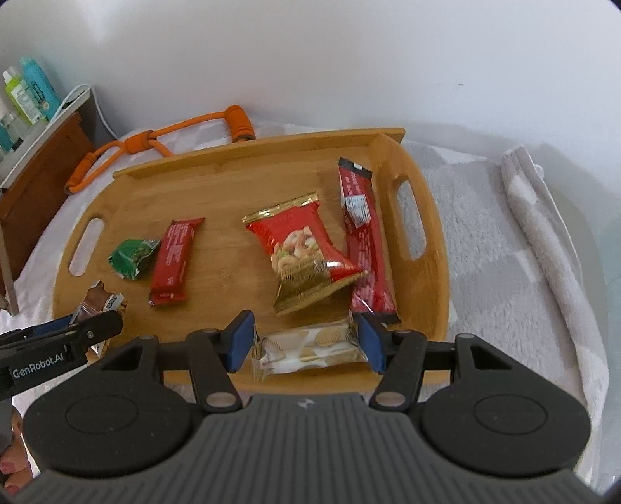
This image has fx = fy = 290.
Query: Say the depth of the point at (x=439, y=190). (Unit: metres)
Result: approximately 0.261 metres
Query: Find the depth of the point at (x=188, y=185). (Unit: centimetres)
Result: approximately 30.1 centimetres
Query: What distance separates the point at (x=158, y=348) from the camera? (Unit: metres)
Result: approximately 0.078 metres
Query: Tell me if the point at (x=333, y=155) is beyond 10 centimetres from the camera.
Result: yes
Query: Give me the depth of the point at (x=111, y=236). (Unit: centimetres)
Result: approximately 27.7 centimetres
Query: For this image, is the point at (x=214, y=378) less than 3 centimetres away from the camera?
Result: no
